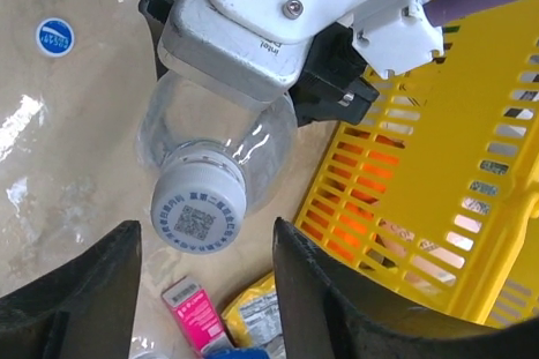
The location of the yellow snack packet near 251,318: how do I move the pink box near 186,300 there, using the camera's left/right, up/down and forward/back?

7.0 centimetres to the right; 3.5 centimetres down; 5.6 centimetres forward

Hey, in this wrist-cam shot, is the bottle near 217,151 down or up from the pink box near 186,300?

Up

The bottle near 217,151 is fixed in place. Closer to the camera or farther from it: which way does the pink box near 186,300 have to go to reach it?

Closer

